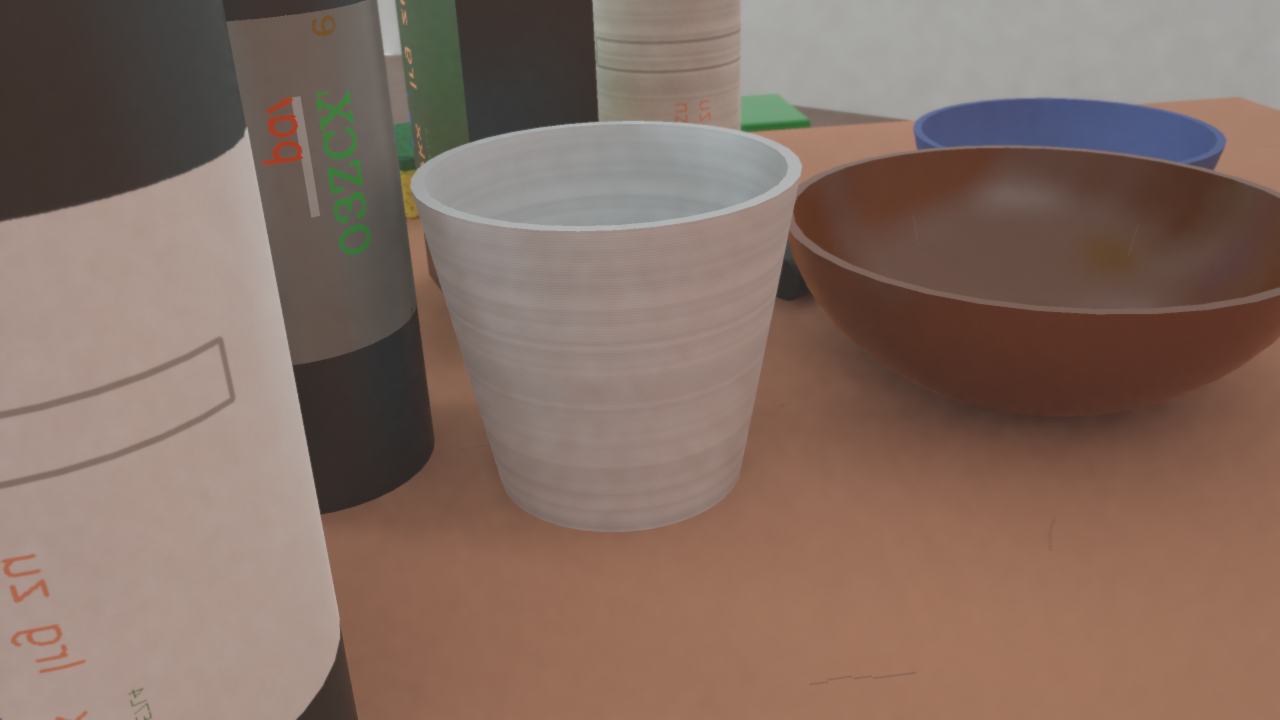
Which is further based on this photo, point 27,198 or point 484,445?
point 484,445

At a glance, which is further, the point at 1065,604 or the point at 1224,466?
the point at 1224,466

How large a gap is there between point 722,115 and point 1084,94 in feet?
9.386

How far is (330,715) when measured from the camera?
15.9 cm

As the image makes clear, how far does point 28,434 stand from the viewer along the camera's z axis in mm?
114

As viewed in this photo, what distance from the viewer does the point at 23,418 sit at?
0.113 m

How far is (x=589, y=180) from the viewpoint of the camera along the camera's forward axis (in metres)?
0.292

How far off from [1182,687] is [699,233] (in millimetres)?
123

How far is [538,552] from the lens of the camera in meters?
0.252

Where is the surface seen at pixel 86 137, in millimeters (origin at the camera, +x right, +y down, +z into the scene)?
(-54, -22, 108)

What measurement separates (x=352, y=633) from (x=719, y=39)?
339mm

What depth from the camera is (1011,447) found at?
28.6 cm

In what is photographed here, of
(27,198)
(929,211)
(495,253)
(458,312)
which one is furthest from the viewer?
(929,211)

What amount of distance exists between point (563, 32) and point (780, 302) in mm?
119

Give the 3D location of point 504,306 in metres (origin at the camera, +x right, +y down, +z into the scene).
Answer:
(-0.028, -0.011, 0.229)

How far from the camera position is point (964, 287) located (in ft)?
1.190

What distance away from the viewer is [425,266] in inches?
16.57

